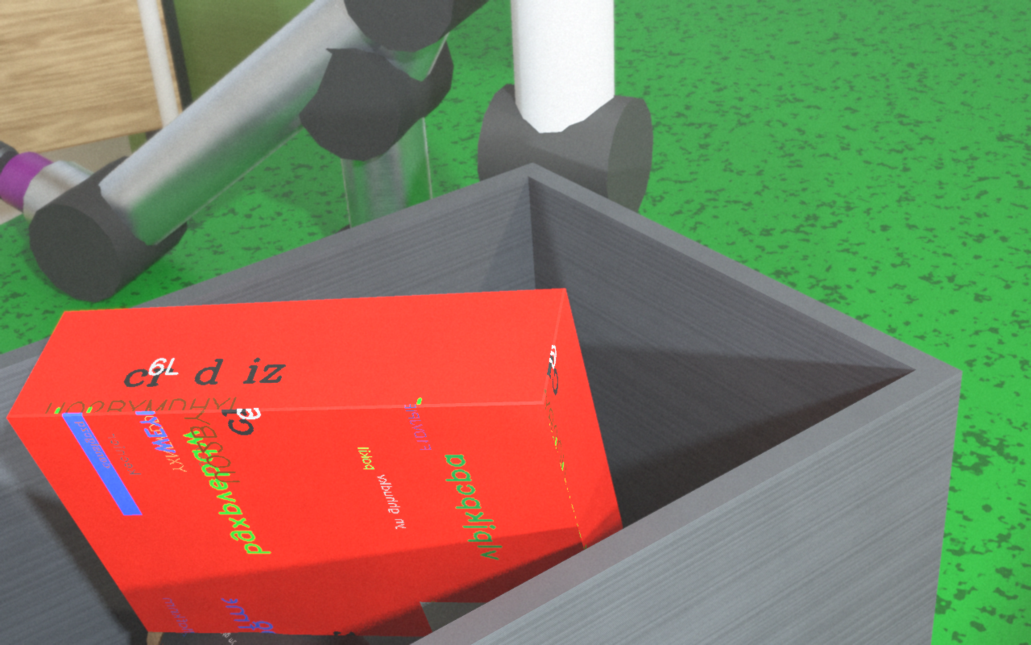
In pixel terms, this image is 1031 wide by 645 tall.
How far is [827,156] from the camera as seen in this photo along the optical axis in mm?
1308

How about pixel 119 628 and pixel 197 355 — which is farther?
pixel 119 628

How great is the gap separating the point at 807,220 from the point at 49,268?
25.14 inches

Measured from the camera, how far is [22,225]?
1292 millimetres

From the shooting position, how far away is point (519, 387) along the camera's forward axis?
48.5cm

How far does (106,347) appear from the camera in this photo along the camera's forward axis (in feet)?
1.796

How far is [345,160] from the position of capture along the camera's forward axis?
1.080 m

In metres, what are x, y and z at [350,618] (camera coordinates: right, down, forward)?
(-0.070, 0.126, 0.593)

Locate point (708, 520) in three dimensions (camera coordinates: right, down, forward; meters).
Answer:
(0.071, 0.073, 0.515)

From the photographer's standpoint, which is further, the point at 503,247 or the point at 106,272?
the point at 106,272

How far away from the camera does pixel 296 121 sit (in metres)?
1.057

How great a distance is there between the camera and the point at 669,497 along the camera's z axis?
30.61 inches

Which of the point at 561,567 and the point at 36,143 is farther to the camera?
the point at 36,143

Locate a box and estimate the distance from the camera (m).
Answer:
(322, 456), 0.517 m

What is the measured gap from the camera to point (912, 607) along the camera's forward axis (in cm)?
63.5

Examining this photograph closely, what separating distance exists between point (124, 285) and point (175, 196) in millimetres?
98

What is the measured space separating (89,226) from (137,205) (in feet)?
0.134

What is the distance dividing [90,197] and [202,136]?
11.8cm
